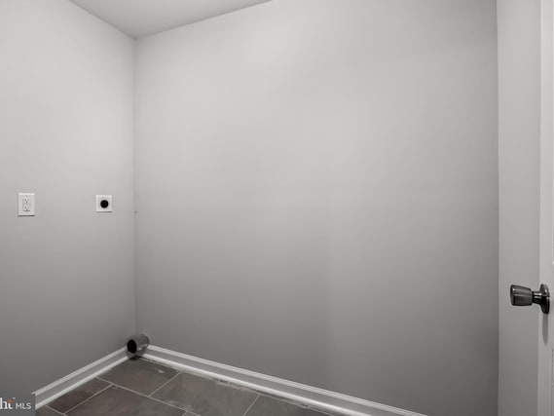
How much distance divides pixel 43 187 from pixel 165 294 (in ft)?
3.39

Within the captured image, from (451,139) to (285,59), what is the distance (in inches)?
40.7

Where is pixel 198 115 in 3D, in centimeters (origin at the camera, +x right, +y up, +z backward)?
(-55, 64, -193)

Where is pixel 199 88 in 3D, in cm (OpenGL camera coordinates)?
(-54, 83, -193)

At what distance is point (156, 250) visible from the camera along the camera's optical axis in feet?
6.88

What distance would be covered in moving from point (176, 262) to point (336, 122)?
146 cm

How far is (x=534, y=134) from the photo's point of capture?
84 centimetres

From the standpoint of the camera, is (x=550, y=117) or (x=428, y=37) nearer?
(x=550, y=117)

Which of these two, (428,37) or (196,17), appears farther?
(196,17)

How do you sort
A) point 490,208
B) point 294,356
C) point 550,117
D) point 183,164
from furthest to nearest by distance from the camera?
point 183,164
point 294,356
point 490,208
point 550,117

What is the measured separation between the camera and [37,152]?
5.28 ft

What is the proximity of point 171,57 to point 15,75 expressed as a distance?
92 cm

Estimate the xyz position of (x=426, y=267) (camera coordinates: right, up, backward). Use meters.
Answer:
(0.77, -0.30, -1.40)

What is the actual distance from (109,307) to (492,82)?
8.76 ft

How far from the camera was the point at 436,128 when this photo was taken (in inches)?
53.9

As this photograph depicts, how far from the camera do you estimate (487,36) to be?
1276 mm

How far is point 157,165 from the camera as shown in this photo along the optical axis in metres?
2.08

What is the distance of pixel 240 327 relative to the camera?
1824mm

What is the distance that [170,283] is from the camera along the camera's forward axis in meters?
2.05

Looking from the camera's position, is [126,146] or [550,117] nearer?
[550,117]

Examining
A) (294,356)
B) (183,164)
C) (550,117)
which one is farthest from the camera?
(183,164)

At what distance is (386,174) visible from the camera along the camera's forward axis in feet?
4.82

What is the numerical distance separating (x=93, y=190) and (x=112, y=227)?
0.29 m
